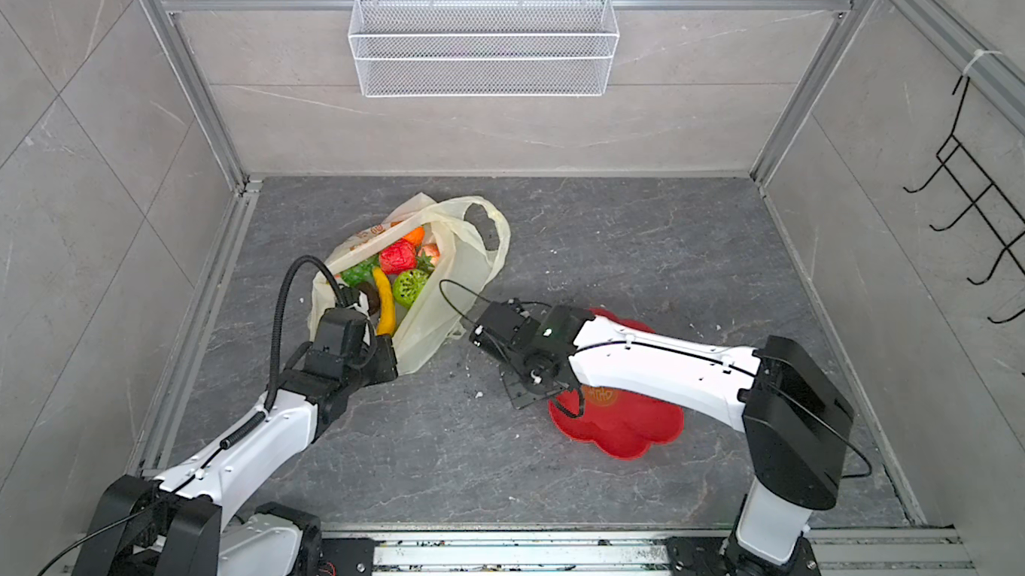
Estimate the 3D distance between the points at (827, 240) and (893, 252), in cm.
18.4
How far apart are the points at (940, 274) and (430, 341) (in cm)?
78.4
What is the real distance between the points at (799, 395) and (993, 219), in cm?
47.1
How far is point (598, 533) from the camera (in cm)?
78.8
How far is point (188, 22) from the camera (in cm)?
97.9
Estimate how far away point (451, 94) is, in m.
0.959
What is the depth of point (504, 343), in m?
0.671
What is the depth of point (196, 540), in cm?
41.1
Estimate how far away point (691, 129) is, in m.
1.168
